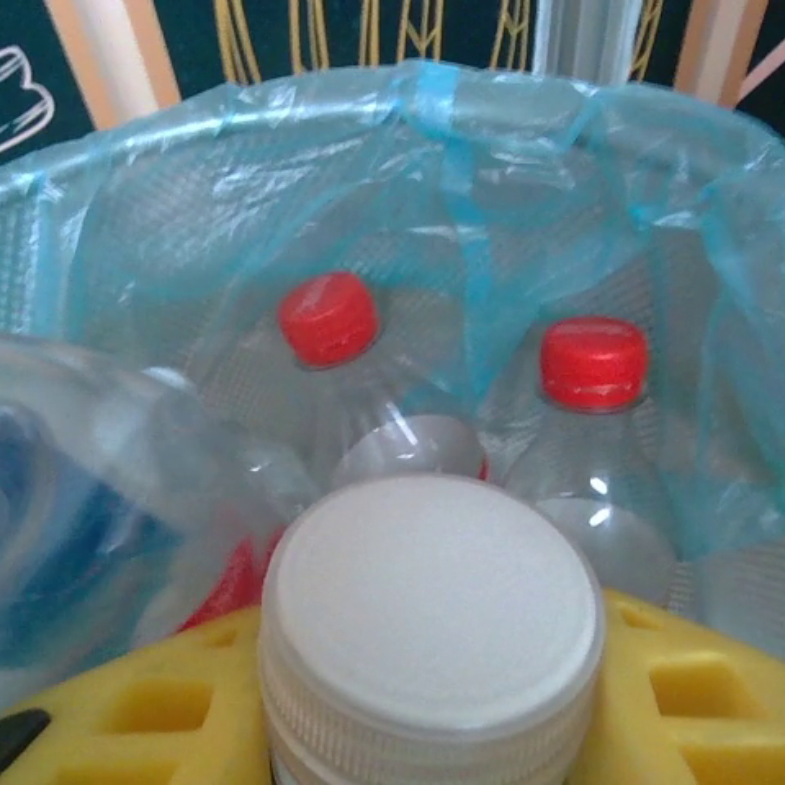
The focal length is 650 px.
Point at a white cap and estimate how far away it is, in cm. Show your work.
Pixel: (432, 628)
Opposite edges: (262, 629), (604, 629)
Size in the image = 604 − 262 = 342 px
Physical size ≈ 3.4 cm
Depth = focal length × physical size ÷ size in the image = 650 × 3.4 ÷ 342 = 6.5 cm
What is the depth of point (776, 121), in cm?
30.6
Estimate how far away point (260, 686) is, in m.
0.067
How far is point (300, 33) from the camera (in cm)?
32.3
